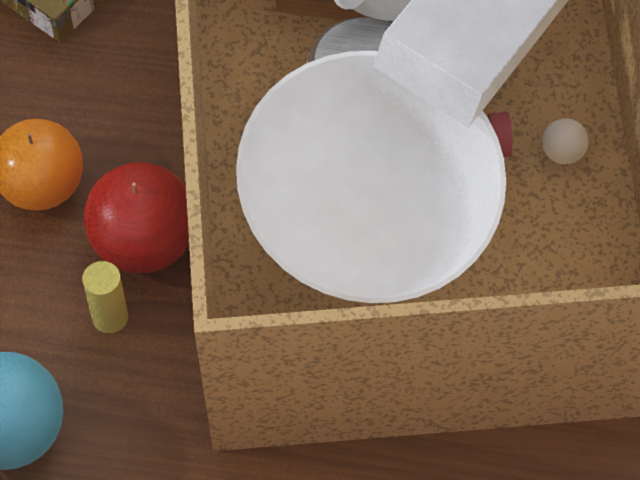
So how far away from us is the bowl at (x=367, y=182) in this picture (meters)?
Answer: 1.40 m
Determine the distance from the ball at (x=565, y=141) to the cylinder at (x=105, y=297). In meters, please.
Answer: 0.32 m
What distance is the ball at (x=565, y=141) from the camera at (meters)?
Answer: 1.49 m
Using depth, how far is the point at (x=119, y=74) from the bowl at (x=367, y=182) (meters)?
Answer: 0.25 m
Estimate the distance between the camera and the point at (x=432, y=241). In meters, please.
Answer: 1.39 m
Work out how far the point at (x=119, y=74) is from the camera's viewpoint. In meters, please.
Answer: 1.56 m
